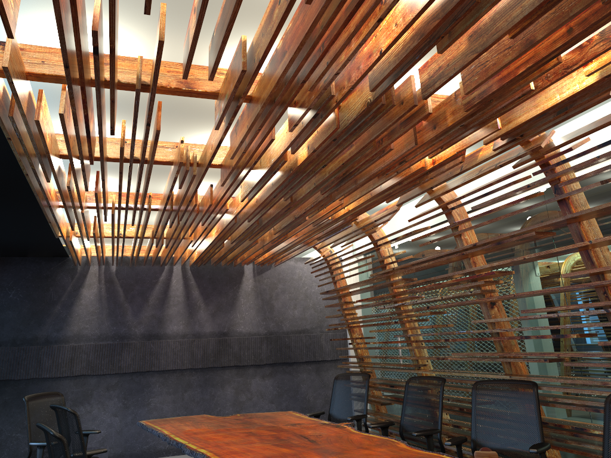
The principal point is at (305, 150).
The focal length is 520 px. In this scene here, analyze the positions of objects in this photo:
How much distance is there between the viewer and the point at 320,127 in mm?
3688

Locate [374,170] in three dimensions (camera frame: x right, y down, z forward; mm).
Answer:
(576, 165, 4373)

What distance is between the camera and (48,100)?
4.29 m

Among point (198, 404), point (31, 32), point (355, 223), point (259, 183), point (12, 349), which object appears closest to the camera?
point (31, 32)

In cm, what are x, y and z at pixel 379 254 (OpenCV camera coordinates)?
(94, 132, 662)

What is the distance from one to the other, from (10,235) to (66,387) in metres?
2.76

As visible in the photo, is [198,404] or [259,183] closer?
[259,183]

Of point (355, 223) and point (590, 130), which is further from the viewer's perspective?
point (355, 223)

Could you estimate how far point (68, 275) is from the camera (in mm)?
8330

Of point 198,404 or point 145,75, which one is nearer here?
point 145,75

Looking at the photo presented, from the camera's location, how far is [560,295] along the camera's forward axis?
5.33 meters

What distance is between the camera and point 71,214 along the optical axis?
5.45m

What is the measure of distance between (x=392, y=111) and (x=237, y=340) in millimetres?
6624

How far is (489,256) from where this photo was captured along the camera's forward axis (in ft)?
21.0

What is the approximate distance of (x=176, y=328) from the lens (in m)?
8.59

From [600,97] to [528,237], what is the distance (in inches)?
53.9

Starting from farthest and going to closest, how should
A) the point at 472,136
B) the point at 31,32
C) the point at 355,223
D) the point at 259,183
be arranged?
the point at 355,223
the point at 259,183
the point at 472,136
the point at 31,32

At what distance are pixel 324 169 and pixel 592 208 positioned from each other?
6.66ft

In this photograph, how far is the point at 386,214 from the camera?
5722 millimetres

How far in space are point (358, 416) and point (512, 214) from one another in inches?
121

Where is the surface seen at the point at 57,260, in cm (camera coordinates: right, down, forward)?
(-396, 175, 836)

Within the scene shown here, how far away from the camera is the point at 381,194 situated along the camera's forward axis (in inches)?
202

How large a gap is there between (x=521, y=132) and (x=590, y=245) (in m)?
0.92
